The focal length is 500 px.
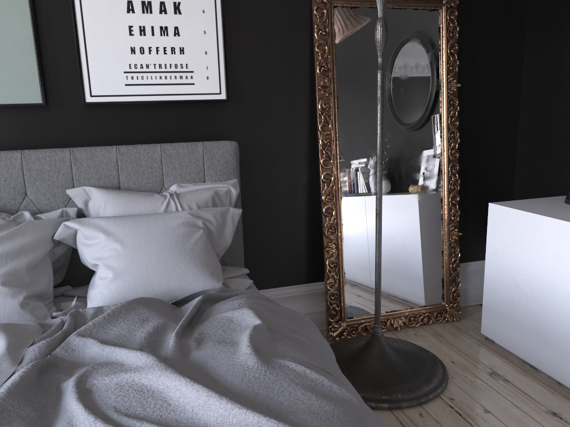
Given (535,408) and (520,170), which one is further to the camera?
(520,170)

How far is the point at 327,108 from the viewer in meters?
3.02

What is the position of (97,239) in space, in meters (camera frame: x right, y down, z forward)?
(-0.85, 0.12, 2.27)

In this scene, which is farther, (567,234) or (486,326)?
(486,326)

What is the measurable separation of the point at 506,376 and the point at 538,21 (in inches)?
90.7

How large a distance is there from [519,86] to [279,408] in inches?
121

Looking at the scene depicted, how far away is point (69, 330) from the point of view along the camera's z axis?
68.7 inches

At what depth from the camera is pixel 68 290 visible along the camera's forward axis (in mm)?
2494

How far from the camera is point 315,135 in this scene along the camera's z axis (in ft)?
10.3

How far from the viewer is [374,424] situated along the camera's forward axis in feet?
4.47

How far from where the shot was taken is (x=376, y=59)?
310cm

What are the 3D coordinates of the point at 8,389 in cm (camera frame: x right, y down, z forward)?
(-74, 47, 132)

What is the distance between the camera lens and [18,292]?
6.79 feet

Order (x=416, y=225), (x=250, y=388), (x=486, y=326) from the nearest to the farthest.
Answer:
(x=250, y=388)
(x=486, y=326)
(x=416, y=225)

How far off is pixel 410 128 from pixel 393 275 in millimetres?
963

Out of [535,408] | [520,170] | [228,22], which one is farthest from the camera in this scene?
[520,170]

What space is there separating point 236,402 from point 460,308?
8.31ft

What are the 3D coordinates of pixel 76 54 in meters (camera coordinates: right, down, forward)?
(-1.09, -0.83, 2.62)

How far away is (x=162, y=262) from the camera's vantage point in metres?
2.21

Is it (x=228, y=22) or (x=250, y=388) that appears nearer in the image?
(x=250, y=388)

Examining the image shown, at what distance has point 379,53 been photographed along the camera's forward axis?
245 centimetres

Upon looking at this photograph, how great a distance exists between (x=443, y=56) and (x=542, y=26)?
2.36 feet

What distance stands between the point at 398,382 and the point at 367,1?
2.20 meters
